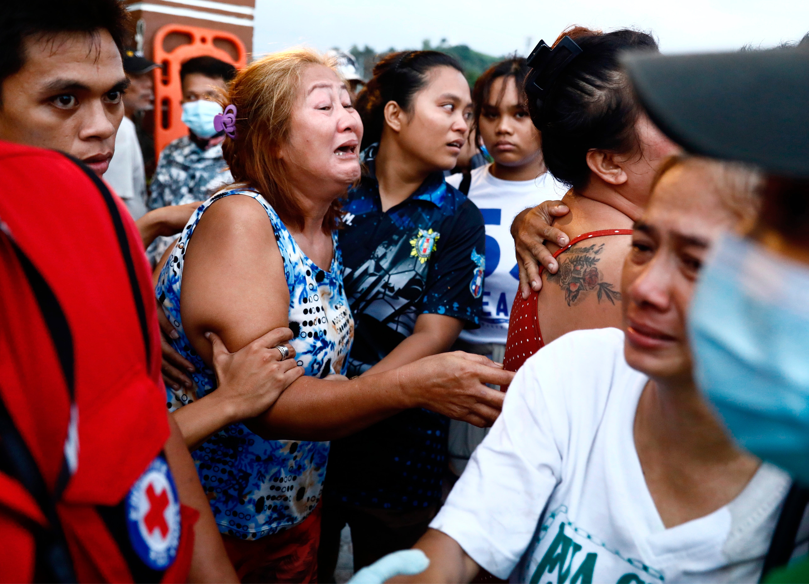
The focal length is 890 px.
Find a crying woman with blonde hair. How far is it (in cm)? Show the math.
Position in the image: (294, 304)
Edges: (281, 53), (286, 579)
Size in pixels = √((286 - 281)² + (579 - 53)²) = 526 px
True size ≈ 95.4 cm
Depth = focal length × true size / size in pixels = 890 × 95.4 / 526 = 161.4 cm
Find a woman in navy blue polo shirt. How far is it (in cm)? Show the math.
Position in the image: (404, 294)
Edges: (371, 561), (428, 51)
Size in pixels = √((428 - 371)² + (561 - 51)²) = 513 px
True size ≈ 113.1 cm
Depth = focal length × true size / size in pixels = 890 × 113.1 / 513 = 196.2 cm
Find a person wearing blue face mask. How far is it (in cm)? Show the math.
Position in the image: (193, 149)
Edges: (154, 262), (216, 58)
Size in pixels = √((216 - 154)² + (262 - 58)²) = 213 px
True size ≈ 72.9 cm
Depth = focal length × true size / size in pixels = 890 × 72.9 / 213 = 304.6 cm
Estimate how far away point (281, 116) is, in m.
1.70
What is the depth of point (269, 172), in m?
1.70
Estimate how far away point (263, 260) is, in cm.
154.1
